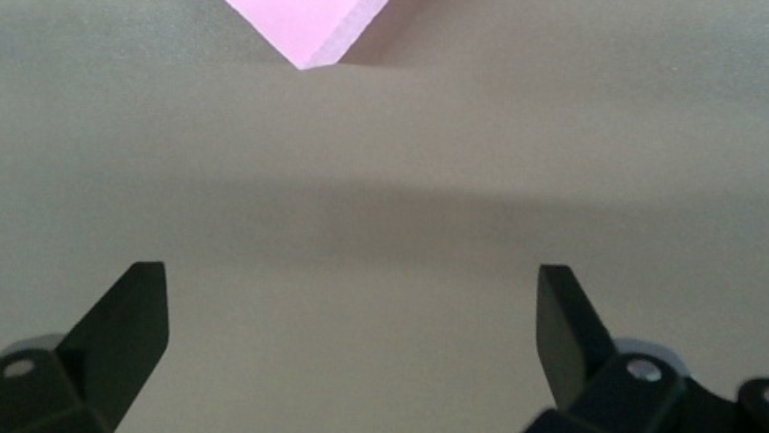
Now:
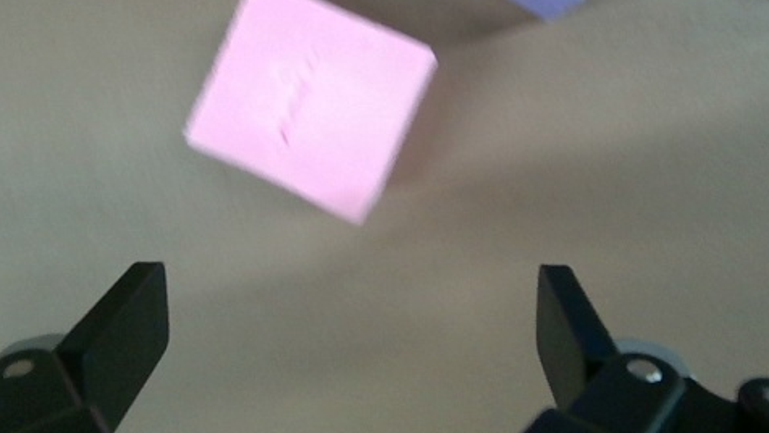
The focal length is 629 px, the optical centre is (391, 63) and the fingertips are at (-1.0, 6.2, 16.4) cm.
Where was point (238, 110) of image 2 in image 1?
out of view
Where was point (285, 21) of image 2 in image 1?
out of view
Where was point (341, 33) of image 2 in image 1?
out of view
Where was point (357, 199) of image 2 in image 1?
[308, 47]
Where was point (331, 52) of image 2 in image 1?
out of view
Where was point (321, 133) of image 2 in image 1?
out of view
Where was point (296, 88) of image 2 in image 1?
out of view
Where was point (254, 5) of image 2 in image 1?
out of view
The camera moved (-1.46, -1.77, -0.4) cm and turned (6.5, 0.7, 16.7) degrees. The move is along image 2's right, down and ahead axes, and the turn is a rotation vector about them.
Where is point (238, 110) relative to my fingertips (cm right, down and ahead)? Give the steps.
Same point in image 1: out of view, so can't triangulate
Depth ~ 20.2 cm
Right of the camera = (x - centre x) * depth / focal length = (238 - 391) * 20.2 / 629 = -4.9 cm
Down from the camera = (y - centre y) * depth / focal length = (110 - 63) * 20.2 / 629 = 1.5 cm
From the fingertips = (right, down, depth) - fingertips = (-4.9, 1.5, 20.2) - (-1.0, 6.2, 16.4) = (-3.9, -4.7, 3.8) cm
Is that point where the fingertips would close? no
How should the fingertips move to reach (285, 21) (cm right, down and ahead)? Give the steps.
Same point in image 1: out of view, so can't triangulate
Depth ~ 20.1 cm
Right of the camera = (x - centre x) * depth / focal length = (285 - 391) * 20.1 / 629 = -3.4 cm
Down from the camera = (y - centre y) * depth / focal length = (21 - 63) * 20.1 / 629 = -1.3 cm
From the fingertips = (right, down, depth) - fingertips = (-3.4, -1.3, 20.1) - (-1.0, 6.2, 16.4) = (-2.4, -7.5, 3.7) cm
Is that point where the fingertips would close? no
